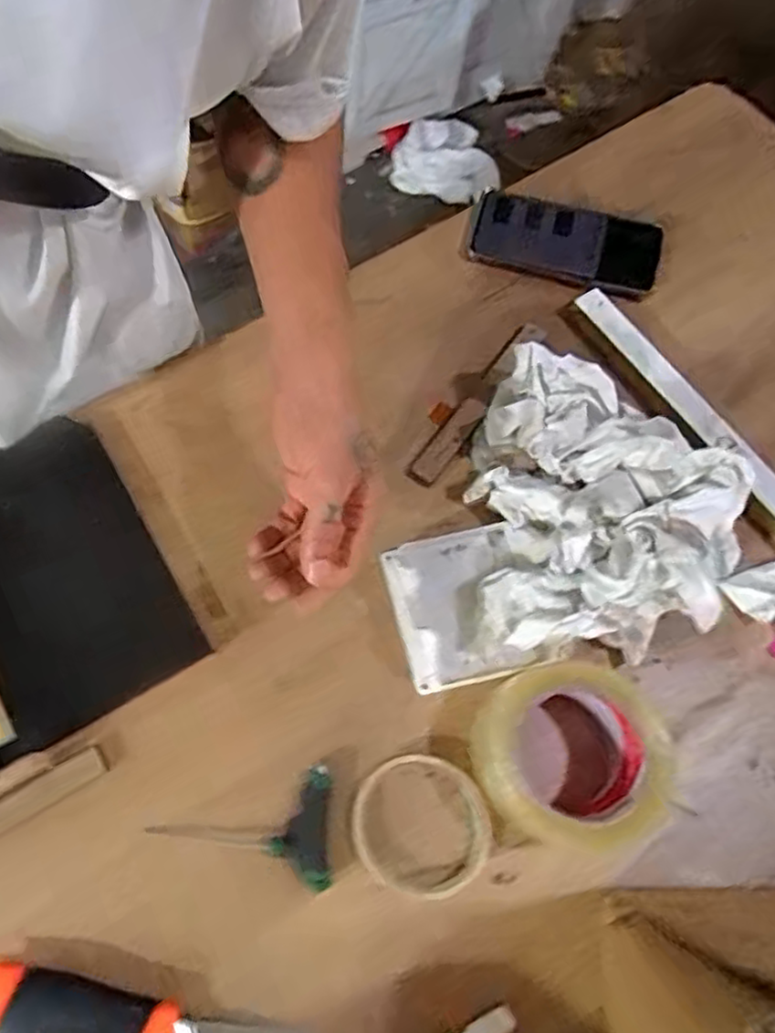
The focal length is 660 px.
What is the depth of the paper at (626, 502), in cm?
46.5
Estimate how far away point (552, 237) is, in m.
0.579
